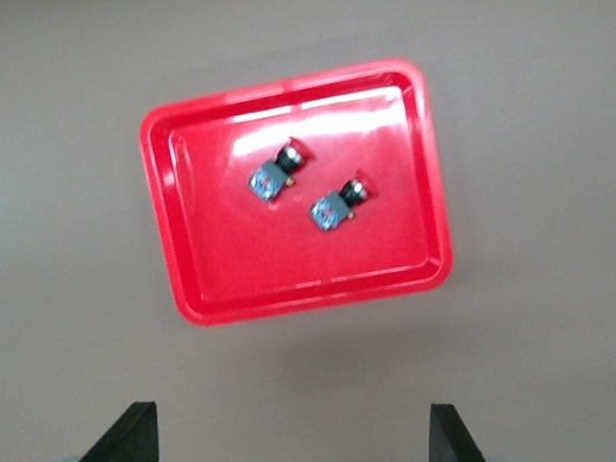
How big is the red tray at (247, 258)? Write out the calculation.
Real size ≈ 33.1 cm
Opposite edges: (158, 219), (438, 168)
Size in the image = sqrt((438 - 158)^2 + (219 - 168)^2) = 285 px
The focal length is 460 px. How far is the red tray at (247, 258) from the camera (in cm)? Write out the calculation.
Distance = focal length * real size / size in the image = 460 * 33.1 / 285 = 53.4 cm
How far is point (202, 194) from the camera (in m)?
0.563
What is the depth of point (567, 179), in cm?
53.5
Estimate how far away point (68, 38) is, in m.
0.552
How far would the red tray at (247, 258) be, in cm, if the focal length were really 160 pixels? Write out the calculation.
Distance = focal length * real size / size in the image = 160 * 33.1 / 285 = 18.6 cm
